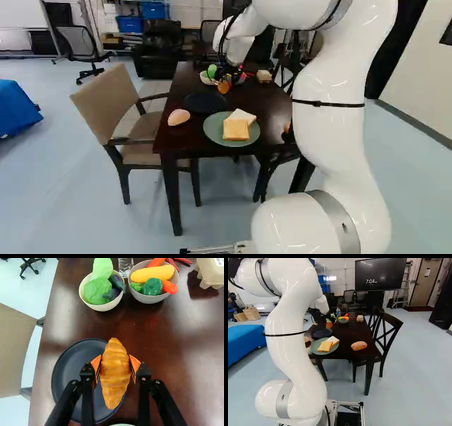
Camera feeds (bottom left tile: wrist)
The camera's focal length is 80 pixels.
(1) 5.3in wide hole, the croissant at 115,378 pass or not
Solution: Yes
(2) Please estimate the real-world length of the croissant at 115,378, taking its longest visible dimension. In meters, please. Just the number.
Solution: 0.141
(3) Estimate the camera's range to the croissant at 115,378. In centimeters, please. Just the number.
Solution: 15.4
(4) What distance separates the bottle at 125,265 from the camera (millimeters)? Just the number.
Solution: 363
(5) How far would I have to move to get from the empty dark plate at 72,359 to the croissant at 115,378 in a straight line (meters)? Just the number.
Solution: 0.216
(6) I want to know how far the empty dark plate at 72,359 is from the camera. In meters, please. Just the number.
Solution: 0.303
